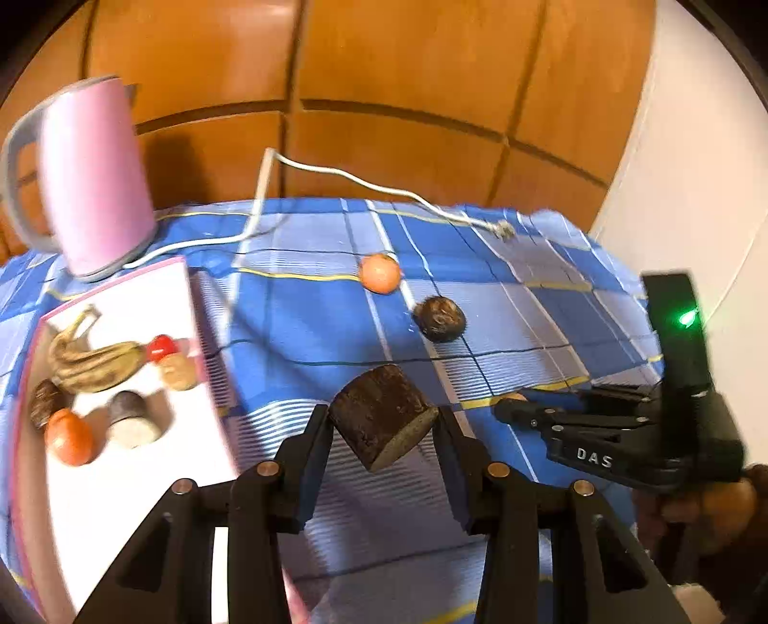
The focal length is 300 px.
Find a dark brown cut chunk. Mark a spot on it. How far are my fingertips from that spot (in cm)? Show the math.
Where the fingertips would meet: pixel (381, 411), depth ≈ 13.1 cm
Dark brown cut chunk: pixel (384, 415), depth ≈ 10.4 cm
Ahead = object depth - fingertip depth = 10.4 - 13.1 = -2.7 cm
Right of the fingertips ≈ 0.1 cm
Down from the fingertips ≈ -0.6 cm
Total distance = √(ahead² + right² + down²) = √((-2.7)² + 0.1² + (-0.6)²) = 2.8 cm
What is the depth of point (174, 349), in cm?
16.9
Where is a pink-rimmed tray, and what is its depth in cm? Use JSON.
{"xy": [144, 471], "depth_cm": 12.2}
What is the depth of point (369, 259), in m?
0.273
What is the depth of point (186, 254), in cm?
26.8
